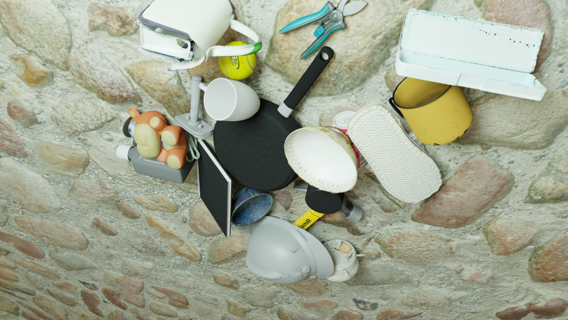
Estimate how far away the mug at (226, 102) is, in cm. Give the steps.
Edges: (203, 99), (259, 99)
Actual size ≈ 10.2 cm
Size in the image = 259 − 203 = 56 px
Focal length ≈ 410 px
Distance from the camera = focal length × actual size / size in the image = 410 × 10.2 / 56 = 74.7 cm
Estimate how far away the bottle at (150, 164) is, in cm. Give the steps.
Edges: (116, 154), (190, 171)
Actual size ≈ 17.5 cm
Size in the image = √((190 − 116)² + (171 − 154)²) = 76 px
Distance from the camera = focal length × actual size / size in the image = 410 × 17.5 / 76 = 94.4 cm
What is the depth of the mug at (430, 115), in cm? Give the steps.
Edges: (390, 104), (469, 105)
Actual size ≈ 13.0 cm
Size in the image = √((469 − 390)² + (105 − 104)²) = 79 px
Distance from the camera = focal length × actual size / size in the image = 410 × 13.0 / 79 = 67.5 cm
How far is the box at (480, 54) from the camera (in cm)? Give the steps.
Edges: (395, 62), (546, 88)
Actual size ≈ 21.8 cm
Size in the image = √((546 − 395)² + (88 − 62)²) = 153 px
Distance from the camera = focal length × actual size / size in the image = 410 × 21.8 / 153 = 58.4 cm
